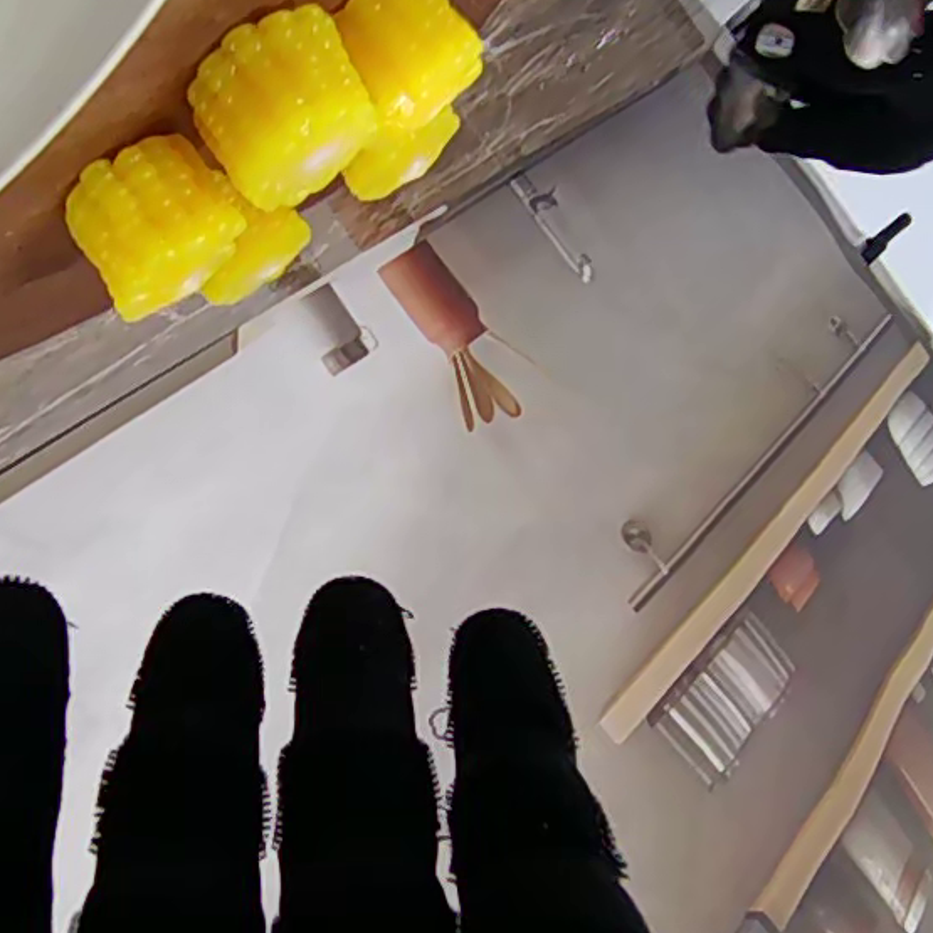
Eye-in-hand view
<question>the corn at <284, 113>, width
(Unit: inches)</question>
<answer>Around 1.8 inches, I'd say.</answer>
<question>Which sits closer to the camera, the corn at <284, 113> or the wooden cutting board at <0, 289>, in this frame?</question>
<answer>The corn, by the look of it.</answer>
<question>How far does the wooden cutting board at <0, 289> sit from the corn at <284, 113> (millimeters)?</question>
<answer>About 107 millimeters.</answer>
